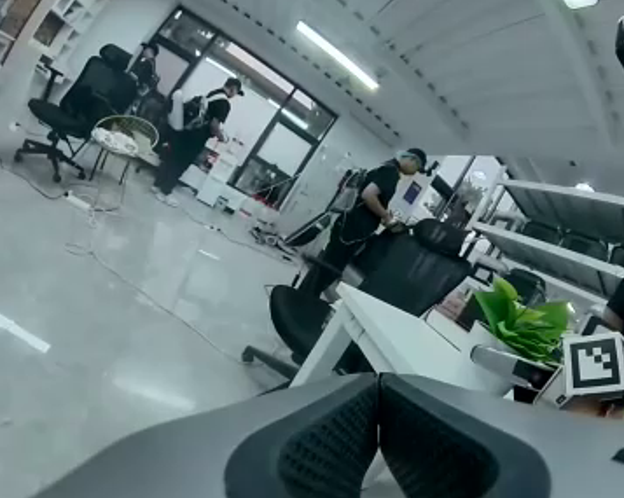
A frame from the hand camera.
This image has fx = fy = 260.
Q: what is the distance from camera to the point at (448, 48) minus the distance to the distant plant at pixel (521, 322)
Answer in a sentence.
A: The distance from the camera to the point at (448, 48) exceeds that to the distant plant at pixel (521, 322) by 181cm.
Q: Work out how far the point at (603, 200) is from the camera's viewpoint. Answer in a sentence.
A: The range from the camera to the point at (603, 200) is 101cm.
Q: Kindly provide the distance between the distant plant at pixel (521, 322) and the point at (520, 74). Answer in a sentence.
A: The direct distance between the distant plant at pixel (521, 322) and the point at (520, 74) works out to 284cm.
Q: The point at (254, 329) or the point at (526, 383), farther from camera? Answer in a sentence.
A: Of the point at (254, 329) and the point at (526, 383), the camera is farther from the point at (254, 329).
